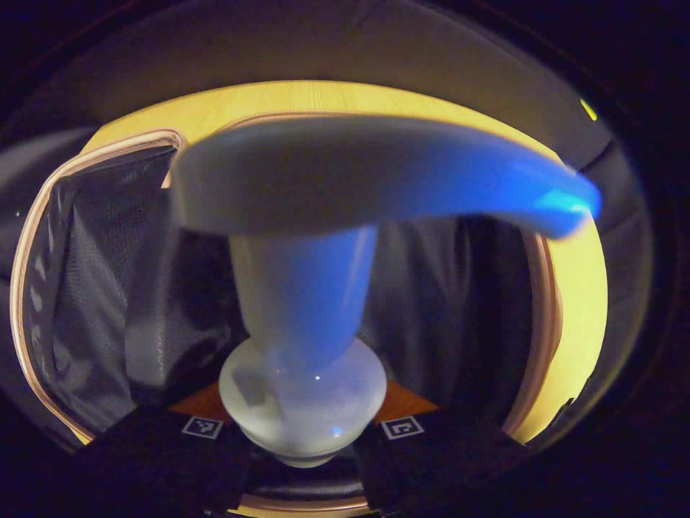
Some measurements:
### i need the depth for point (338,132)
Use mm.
86 mm from the camera.

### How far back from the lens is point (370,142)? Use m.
I'd say 0.088 m.

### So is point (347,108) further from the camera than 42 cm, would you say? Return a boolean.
False

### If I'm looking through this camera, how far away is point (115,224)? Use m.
Somewhere near 0.107 m.

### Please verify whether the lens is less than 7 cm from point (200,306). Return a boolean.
False

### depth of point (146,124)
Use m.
I'd say 0.185 m.

